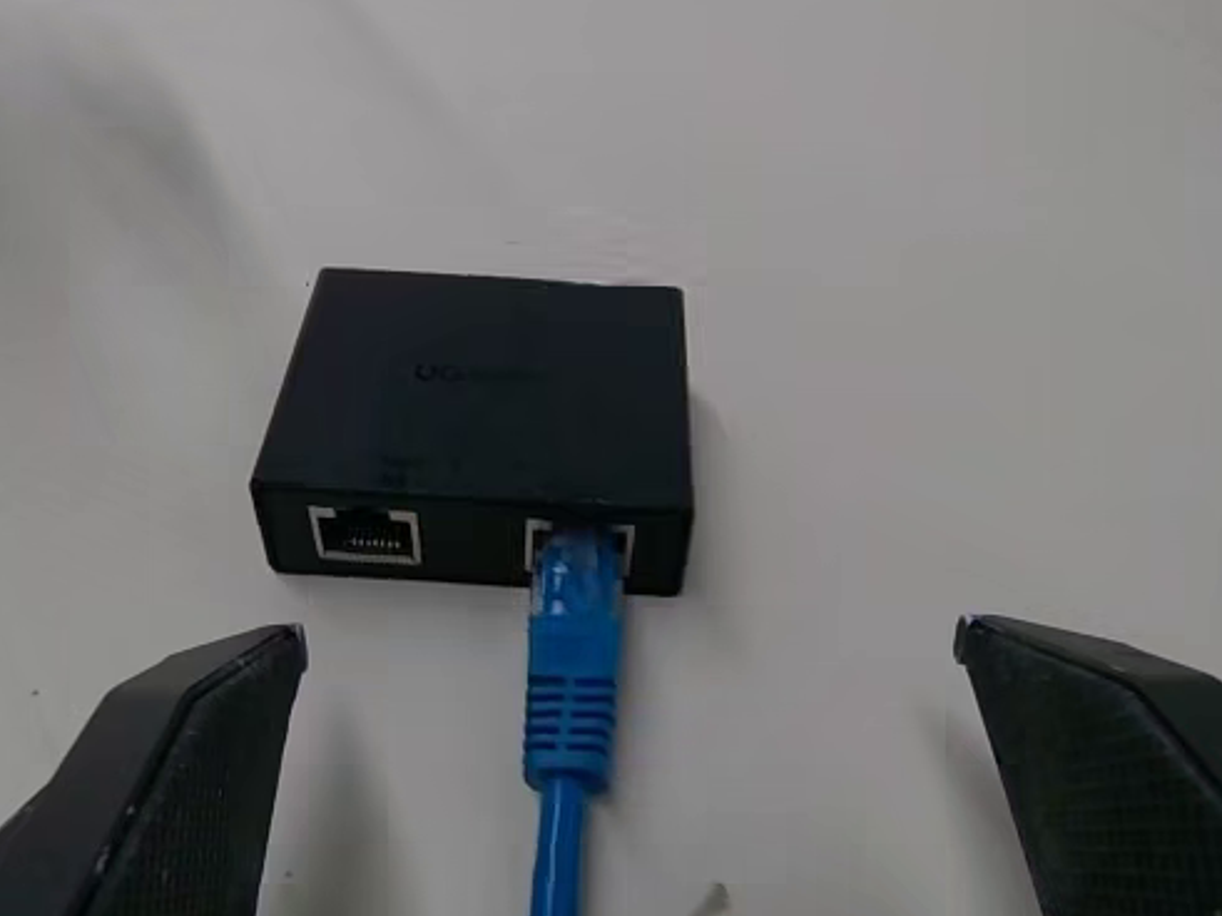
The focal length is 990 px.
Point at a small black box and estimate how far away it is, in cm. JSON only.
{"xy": [461, 414], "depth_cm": 13.0}
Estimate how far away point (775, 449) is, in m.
0.153
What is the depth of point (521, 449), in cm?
12.7
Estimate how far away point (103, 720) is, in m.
0.073
